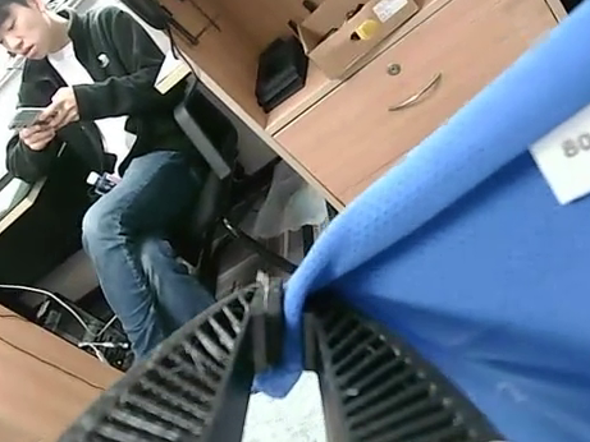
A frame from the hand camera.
| the surface at [396, 116] observed depth | 113.7 cm |
| the surface at [165, 395]/the surface at [429, 73] farther from lens | The surface at [429, 73] |
| direct distance the surface at [396, 116]–the surface at [72, 242] | 139.4 cm |
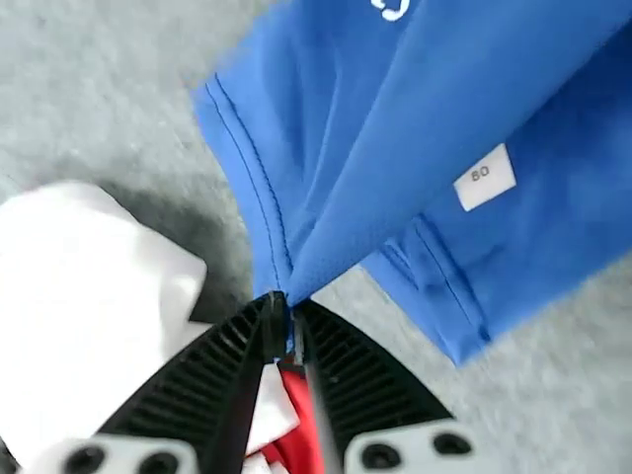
| the surface at [134, 188] observed depth | 23.6 cm |
| the surface at [307, 431]/the surface at [95, 348] farther from lens | The surface at [307, 431] |
| direct distance the surface at [176, 439]–the surface at [134, 188] | 18.1 cm |
